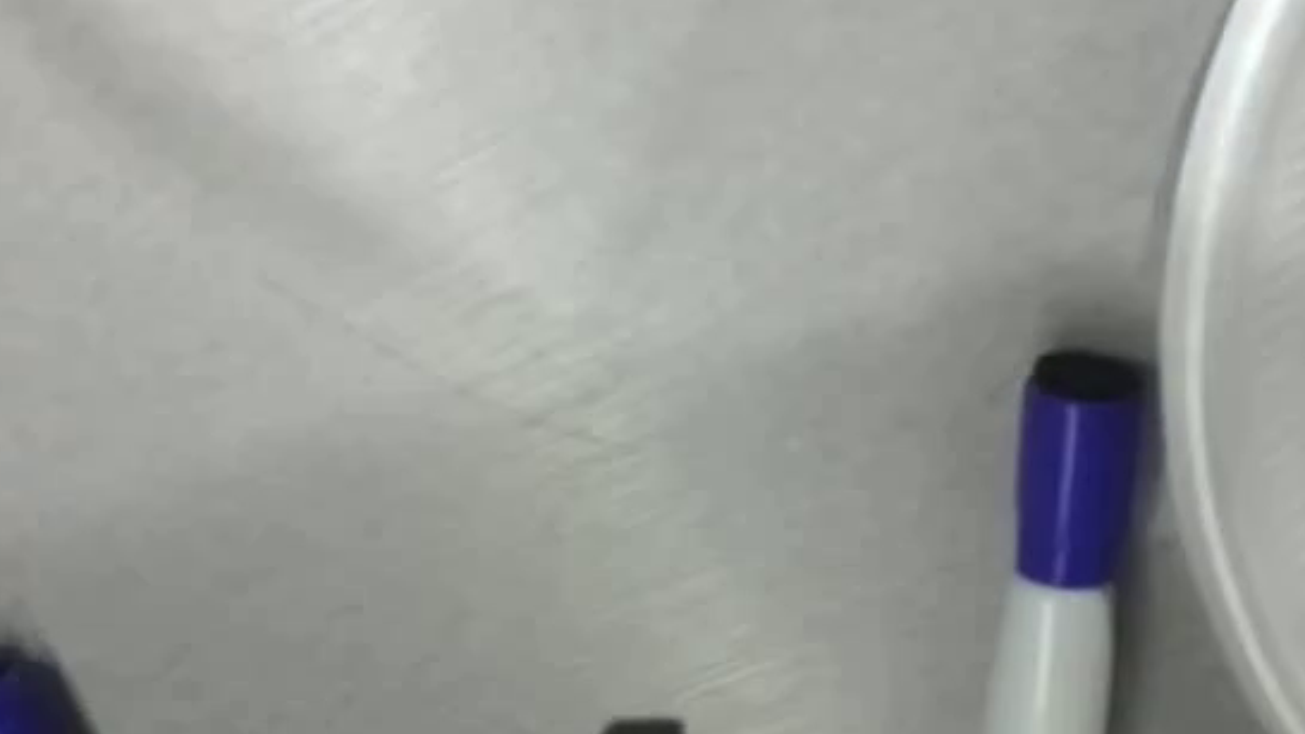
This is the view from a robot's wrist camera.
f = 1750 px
What is the maximum extent of the blue cap? Report lengths in mm. Answer: Somewhere around 34 millimeters.
In the real world, how wide is the blue cap? Report lengths in mm. Answer: My estimate is 17 millimeters.
Give me the range from the camera to the blue cap. Report lengths in mm. Answer: I'd say 253 millimeters.
